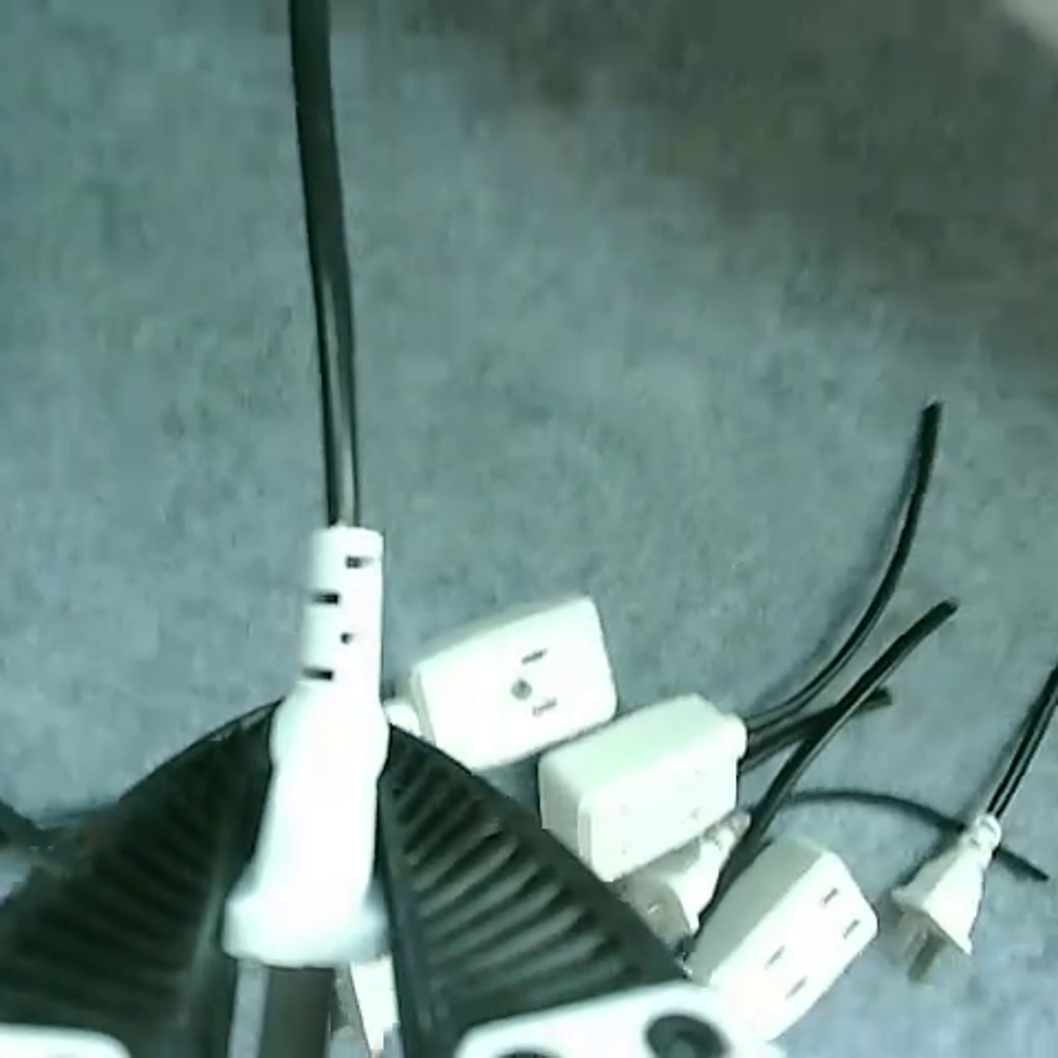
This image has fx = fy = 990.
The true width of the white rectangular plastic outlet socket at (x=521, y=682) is 35 mm.
